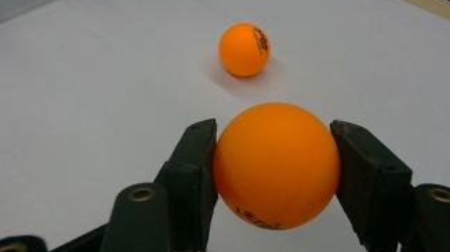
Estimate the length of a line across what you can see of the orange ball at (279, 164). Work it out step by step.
True size: about 3.5 cm
Endpoints: (221, 193), (332, 138)
Apparent size = sqrt((332 - 221)^2 + (193 - 138)^2) = 124 px
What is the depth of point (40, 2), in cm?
27.4
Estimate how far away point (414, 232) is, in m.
0.07
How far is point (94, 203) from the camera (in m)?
0.17
